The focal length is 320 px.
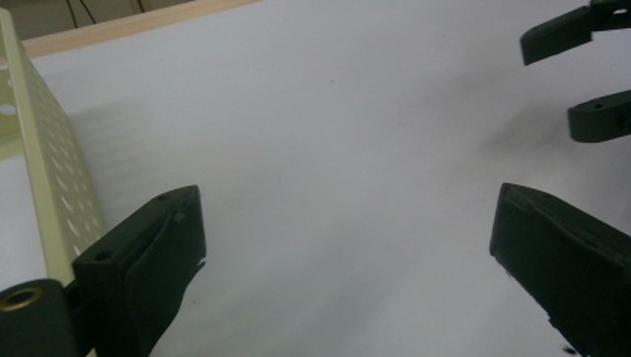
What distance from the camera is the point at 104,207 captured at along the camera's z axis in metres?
0.205

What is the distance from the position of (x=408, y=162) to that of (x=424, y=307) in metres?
0.105

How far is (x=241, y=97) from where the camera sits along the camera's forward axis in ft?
0.923

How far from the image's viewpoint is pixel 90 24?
1.185m

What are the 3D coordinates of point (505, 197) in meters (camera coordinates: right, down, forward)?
(0.051, 0.005, 0.085)

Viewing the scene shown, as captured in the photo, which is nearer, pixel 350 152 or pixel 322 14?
pixel 350 152

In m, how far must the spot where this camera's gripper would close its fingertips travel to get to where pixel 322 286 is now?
0.083

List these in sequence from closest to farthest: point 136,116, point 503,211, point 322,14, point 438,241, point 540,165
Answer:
point 503,211
point 438,241
point 540,165
point 136,116
point 322,14

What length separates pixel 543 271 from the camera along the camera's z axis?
7.5cm

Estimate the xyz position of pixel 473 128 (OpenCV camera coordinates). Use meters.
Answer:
(0.131, -0.040, 0.263)

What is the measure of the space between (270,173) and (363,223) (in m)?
0.074

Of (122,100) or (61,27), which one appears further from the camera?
(61,27)

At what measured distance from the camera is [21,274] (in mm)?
168

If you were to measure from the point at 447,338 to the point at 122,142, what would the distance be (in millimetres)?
252

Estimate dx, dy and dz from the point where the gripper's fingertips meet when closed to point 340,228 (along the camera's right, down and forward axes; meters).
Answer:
(0.005, 0.025, 0.088)

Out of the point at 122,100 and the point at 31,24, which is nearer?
the point at 122,100

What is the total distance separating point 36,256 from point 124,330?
163 mm

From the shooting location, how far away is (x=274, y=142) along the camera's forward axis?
24.7 centimetres

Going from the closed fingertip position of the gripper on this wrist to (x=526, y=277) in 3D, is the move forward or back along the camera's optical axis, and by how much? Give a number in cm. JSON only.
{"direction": "back", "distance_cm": 3.2}

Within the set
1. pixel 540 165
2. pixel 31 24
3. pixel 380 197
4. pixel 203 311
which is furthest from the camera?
pixel 31 24

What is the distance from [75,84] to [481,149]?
354 mm

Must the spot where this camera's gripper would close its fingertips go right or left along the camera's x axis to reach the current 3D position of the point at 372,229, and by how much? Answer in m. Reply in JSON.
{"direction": "right", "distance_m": 0.025}

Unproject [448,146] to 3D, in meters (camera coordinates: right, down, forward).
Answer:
(0.104, -0.024, 0.249)

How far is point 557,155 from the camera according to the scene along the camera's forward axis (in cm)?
24.5

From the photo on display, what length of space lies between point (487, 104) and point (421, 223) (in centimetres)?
15.0

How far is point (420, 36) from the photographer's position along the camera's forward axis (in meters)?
0.360

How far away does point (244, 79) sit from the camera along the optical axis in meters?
0.299
